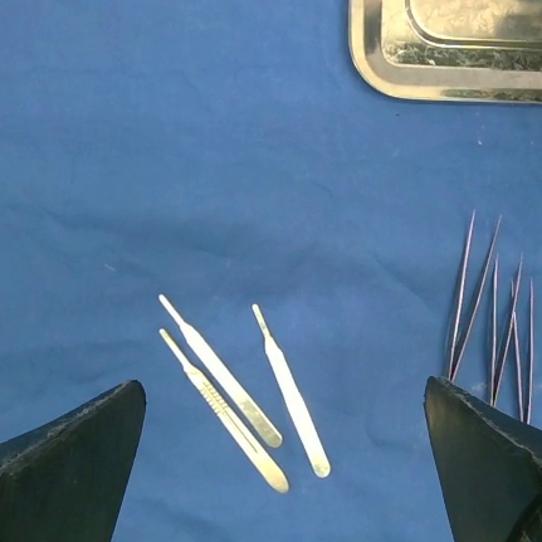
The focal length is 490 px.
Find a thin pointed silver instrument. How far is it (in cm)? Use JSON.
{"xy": [258, 455], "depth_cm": 32.8}
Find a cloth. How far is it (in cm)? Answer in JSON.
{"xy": [110, 154], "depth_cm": 29.5}
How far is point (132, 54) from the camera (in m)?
0.29
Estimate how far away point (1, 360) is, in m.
0.31
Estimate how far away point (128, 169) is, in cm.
29.7
